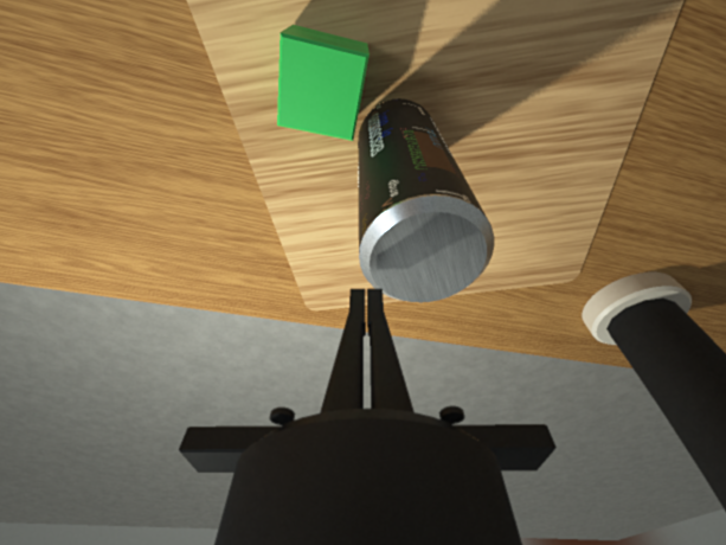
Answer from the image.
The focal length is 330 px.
Depth-wise, of the can near (416, 209) and point (101, 220), the nearer is the can near (416, 209).
The cube near (320, 82) sits 16.6 centimetres from the camera.
Relative to the camera, point (264, 254) sits at a depth of 29.6 centimetres.
The camera's distance to point (724, 286) comes out to 33.2 centimetres.
In this image, the depth of point (177, 333) is roughly 133.0 centimetres.
The distance between the lens and point (544, 383) is 163.2 centimetres.
Between point (162, 444) and point (23, 299), the one that lies farther from the camera is point (162, 444).
